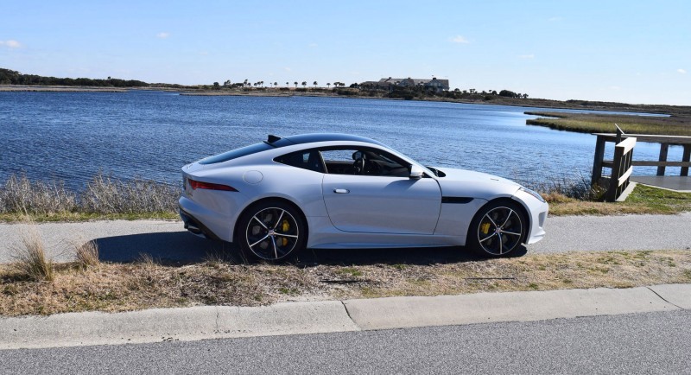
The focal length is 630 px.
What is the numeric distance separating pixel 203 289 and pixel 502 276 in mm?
3048

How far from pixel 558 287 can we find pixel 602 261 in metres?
1.40

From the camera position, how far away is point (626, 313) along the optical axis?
18.7 feet

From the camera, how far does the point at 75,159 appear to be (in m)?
24.5

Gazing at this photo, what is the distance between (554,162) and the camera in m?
29.8

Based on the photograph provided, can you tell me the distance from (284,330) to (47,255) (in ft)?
11.4

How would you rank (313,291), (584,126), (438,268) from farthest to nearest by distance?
(584,126), (438,268), (313,291)

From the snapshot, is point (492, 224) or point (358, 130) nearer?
point (492, 224)

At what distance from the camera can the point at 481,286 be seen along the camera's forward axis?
20.3 feet

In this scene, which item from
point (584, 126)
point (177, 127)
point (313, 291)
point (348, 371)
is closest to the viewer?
point (348, 371)

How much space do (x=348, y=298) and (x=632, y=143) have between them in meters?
11.4

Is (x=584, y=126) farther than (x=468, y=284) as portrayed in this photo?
Yes

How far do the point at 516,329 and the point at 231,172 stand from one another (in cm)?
334

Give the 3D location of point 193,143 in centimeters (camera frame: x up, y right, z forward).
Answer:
(225, -782, 3250)

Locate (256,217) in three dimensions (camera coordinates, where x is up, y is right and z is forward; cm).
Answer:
(-31, -93, 665)

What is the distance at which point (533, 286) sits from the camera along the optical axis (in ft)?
20.4

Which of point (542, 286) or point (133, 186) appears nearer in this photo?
point (542, 286)

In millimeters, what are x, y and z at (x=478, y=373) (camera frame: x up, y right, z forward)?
(-1256, 895, 4250)

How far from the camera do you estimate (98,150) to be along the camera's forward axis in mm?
27688

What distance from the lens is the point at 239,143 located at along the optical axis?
3378 cm

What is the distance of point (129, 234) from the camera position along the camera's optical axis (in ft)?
26.4

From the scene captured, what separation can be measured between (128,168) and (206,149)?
7.29 meters

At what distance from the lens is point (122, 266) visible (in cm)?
603
